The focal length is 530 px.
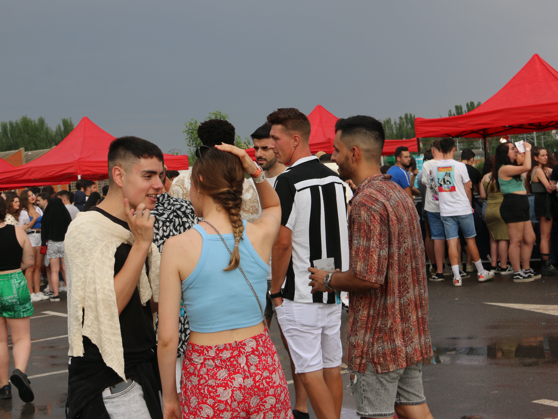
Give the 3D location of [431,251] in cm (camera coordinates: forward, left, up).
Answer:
(1004, -285, -80)

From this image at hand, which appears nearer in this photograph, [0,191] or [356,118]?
[356,118]

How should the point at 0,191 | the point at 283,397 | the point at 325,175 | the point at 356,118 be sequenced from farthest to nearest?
the point at 0,191, the point at 325,175, the point at 356,118, the point at 283,397

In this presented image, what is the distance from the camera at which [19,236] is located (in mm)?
5720

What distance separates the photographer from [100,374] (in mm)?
2373

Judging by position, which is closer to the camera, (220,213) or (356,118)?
(220,213)

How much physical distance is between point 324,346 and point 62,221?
819cm

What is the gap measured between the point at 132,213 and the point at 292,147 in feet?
6.53

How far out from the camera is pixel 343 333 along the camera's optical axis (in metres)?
6.71

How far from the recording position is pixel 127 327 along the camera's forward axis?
2.45 meters

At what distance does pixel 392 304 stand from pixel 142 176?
1.39 metres

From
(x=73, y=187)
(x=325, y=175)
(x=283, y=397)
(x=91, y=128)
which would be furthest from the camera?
(x=73, y=187)

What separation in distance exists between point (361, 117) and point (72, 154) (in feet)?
39.1

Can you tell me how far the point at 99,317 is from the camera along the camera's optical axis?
229 cm

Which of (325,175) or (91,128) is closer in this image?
(325,175)

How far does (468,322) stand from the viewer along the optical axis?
681 centimetres

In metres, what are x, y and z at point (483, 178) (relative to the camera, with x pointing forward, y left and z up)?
(9.54, -3.64, 0.55)

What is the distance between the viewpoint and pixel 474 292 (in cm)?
840

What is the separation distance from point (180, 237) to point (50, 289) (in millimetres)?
10591

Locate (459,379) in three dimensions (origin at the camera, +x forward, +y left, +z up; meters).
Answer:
(4.88, -1.65, -1.55)

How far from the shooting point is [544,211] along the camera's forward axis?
30.0 ft

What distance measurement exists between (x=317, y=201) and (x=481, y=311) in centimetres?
451

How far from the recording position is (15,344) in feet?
17.8
